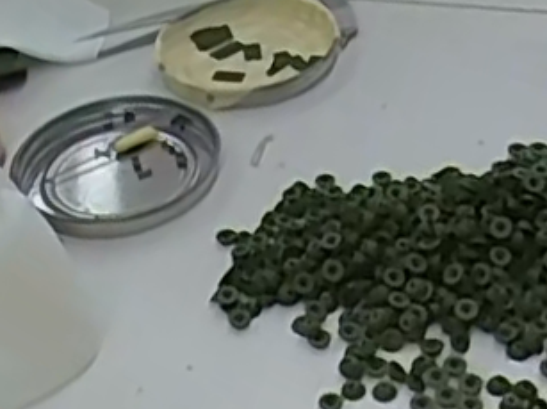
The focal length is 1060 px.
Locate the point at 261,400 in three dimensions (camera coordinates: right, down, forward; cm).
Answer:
(-0.4, 5.9, 32.0)

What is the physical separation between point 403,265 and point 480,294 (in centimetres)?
2.6

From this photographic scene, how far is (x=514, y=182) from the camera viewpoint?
359mm

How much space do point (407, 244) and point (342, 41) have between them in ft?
0.497

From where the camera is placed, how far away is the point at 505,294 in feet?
1.101

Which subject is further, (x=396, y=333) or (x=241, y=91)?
(x=241, y=91)

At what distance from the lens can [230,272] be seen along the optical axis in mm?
360

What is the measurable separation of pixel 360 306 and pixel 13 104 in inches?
8.12

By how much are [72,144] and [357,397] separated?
0.176 meters

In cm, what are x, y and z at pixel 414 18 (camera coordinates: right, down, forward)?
(6.5, -8.6, 48.9)

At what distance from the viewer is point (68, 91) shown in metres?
0.477

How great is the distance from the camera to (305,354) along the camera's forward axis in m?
0.331

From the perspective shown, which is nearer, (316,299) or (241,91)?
(316,299)

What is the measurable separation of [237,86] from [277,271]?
0.413 ft

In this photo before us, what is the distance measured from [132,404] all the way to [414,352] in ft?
0.287

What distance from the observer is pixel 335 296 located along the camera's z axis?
1.132ft

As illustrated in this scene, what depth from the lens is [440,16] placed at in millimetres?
487

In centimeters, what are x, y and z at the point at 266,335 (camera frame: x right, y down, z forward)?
(-0.2, 4.2, 34.1)

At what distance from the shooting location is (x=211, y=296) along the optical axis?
0.356m

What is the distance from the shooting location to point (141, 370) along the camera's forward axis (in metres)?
0.332
